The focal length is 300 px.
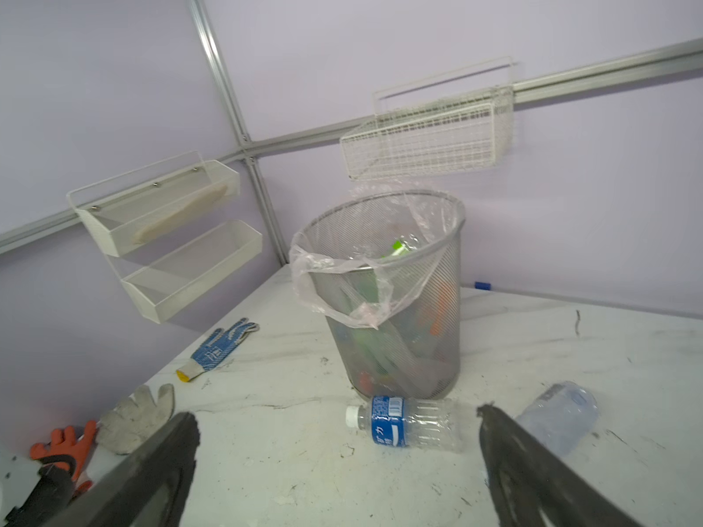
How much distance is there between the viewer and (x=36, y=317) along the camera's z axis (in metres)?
0.564

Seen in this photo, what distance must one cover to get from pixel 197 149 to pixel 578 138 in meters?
0.881

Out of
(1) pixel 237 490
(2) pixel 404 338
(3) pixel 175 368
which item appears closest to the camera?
(2) pixel 404 338

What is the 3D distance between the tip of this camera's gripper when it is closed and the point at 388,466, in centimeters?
41.6

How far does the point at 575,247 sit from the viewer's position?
609mm

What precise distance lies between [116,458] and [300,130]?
31.47 inches

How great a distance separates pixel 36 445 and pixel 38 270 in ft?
1.117

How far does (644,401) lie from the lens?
1.465 feet

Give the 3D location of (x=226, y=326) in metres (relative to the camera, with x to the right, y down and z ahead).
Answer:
(-0.358, 0.169, 0.829)

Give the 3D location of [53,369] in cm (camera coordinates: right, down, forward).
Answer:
(-63.1, 21.0, 59.3)

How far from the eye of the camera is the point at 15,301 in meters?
0.537

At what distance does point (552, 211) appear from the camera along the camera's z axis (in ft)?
1.958

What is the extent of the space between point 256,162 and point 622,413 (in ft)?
3.257

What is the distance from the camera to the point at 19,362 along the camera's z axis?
54.9 cm

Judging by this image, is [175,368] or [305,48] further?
[175,368]

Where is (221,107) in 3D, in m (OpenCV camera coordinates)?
(-0.397, -0.446, 0.866)

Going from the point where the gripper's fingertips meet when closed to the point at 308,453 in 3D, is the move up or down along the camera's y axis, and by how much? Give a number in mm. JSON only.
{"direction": "down", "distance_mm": 236}

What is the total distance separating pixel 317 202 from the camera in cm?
90.2

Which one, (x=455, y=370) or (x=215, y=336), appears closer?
(x=455, y=370)

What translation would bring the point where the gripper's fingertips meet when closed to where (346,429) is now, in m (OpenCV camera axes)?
(-0.004, 0.210, 0.403)

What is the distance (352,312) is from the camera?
396mm

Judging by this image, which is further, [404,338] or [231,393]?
[231,393]

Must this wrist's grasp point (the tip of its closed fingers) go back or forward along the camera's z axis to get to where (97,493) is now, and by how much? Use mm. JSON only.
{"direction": "back", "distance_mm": 34}

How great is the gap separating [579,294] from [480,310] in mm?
198

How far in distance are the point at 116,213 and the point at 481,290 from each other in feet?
2.843

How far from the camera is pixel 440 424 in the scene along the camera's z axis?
0.432 meters

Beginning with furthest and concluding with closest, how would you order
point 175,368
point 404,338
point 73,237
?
point 175,368, point 73,237, point 404,338
